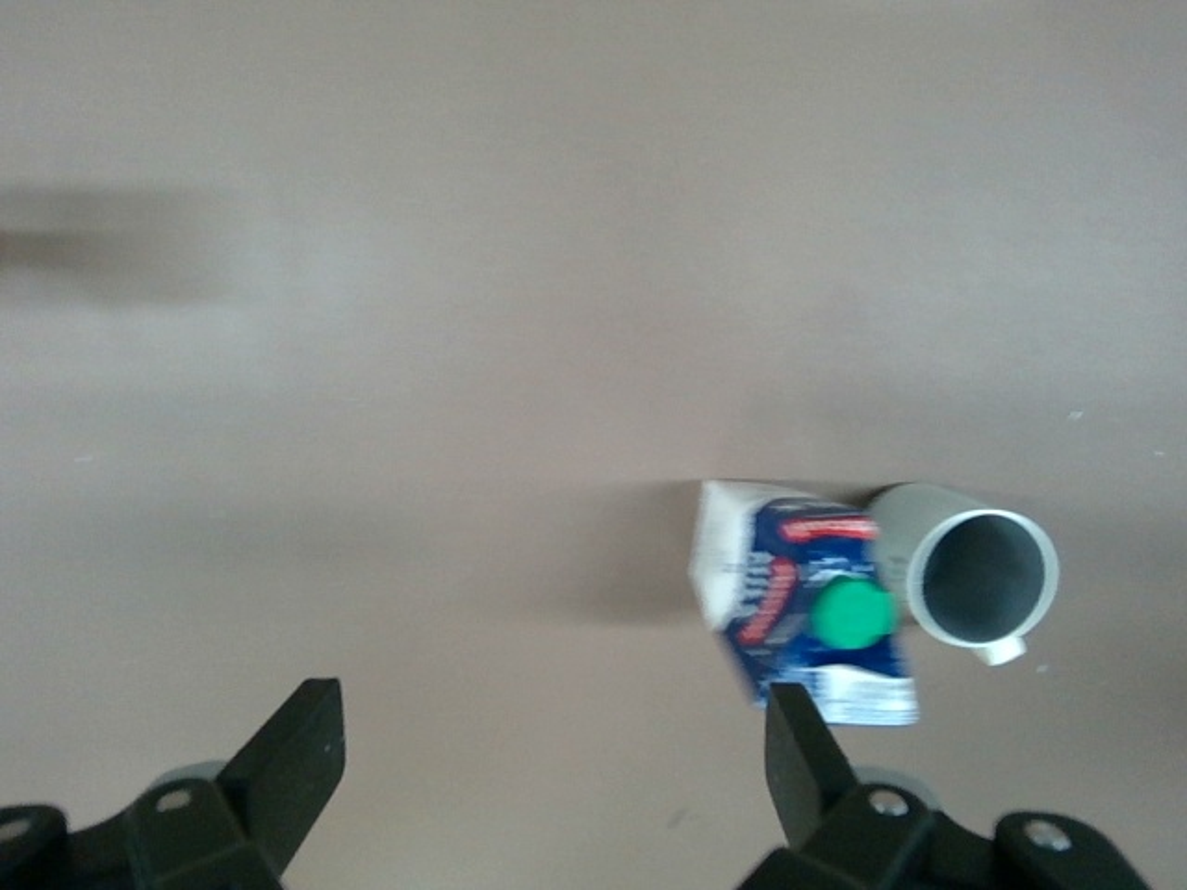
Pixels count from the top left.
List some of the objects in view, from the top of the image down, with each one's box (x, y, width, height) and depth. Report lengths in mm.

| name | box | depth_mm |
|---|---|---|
| blue and white carton | [690, 480, 228, 245] | 339 |
| white mug | [868, 484, 191, 182] | 470 |

